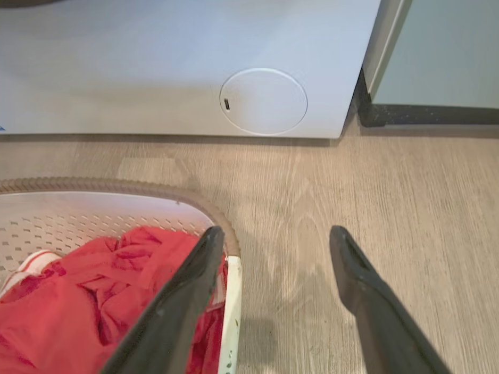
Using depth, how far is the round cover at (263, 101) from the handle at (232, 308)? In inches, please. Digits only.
9.6
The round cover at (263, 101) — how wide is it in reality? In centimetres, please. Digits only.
10.7
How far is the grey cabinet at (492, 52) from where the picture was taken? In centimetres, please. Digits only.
26.7
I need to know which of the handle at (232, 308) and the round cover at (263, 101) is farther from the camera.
round cover
